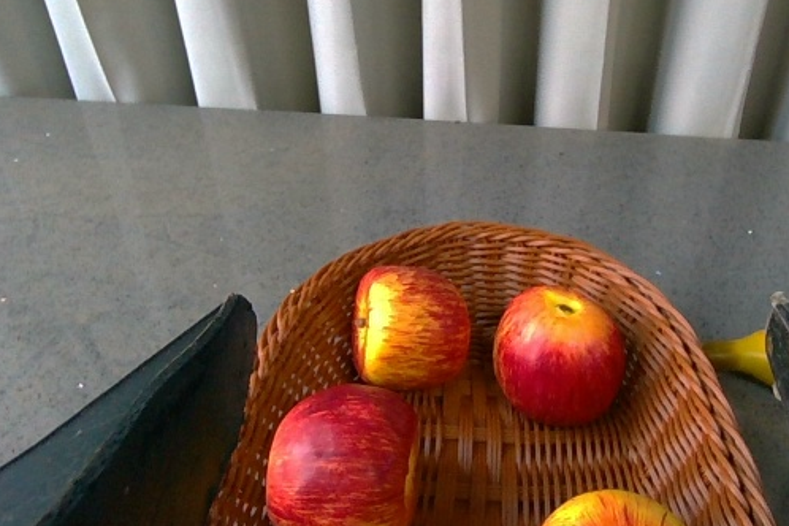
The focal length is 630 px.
Measured against the claw, the banana at [742, 355] lies right.
For the fingertips to be even with the apple basket at [496, 471], the arm must advance 13.0 centimeters.
In the eye-in-hand camera, the up/down gap between the gripper's aim and the apple basket at [496, 471] is 22.0 centimeters down.
As far as I can tell, the banana at [742, 355] is 39.2 centimeters from the camera.
